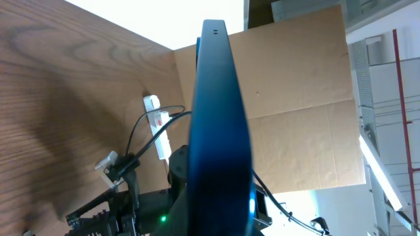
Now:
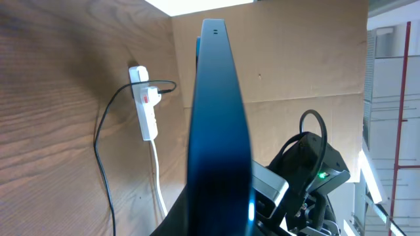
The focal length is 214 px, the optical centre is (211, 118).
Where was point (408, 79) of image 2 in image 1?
[405, 82]
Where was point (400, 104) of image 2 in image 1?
[402, 107]
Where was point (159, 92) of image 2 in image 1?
[170, 115]
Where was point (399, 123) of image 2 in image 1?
[404, 126]
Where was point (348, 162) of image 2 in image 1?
[352, 167]
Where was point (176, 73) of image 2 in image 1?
[182, 98]
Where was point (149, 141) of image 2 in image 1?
[165, 160]
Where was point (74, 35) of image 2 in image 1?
[102, 76]
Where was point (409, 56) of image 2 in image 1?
[401, 60]
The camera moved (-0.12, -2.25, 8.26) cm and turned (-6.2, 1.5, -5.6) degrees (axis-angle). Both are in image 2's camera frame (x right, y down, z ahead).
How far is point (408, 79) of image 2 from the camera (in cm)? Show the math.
In image 1: (405, 82)
Lens distortion: small
With the camera's turn undone = (405, 82) rotated by (6.2, -1.5, 5.6) degrees = (402, 78)
Shift in x = 402 - 408 = -6 px, too small to triangulate
Depth: about 250.2 cm
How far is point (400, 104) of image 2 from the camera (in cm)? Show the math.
In image 1: (402, 107)
Lens distortion: small
With the camera's turn undone = (402, 107) rotated by (6.2, -1.5, 5.6) degrees = (395, 102)
Shift in x = 395 - 400 = -5 px, too small to triangulate
Depth: about 258.9 cm
